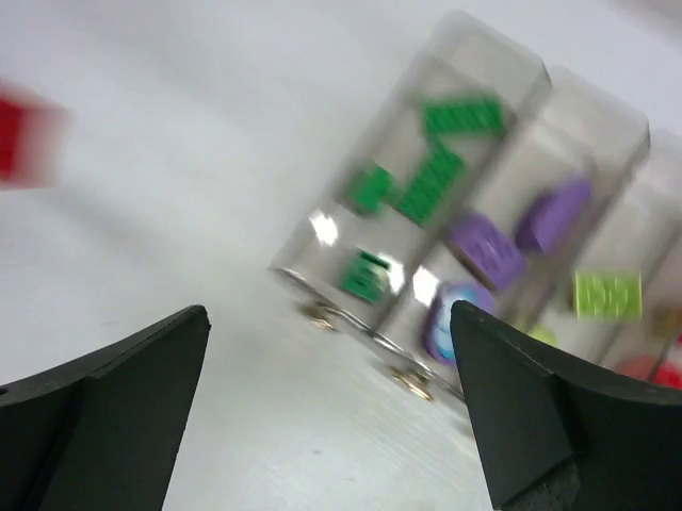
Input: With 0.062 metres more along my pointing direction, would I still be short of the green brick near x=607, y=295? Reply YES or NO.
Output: YES.
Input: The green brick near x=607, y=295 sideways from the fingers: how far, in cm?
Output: Estimate: 20.0 centimetres to the right.
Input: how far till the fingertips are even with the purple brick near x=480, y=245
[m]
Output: 0.117 metres in the pointing direction.
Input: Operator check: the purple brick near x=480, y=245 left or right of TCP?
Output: right
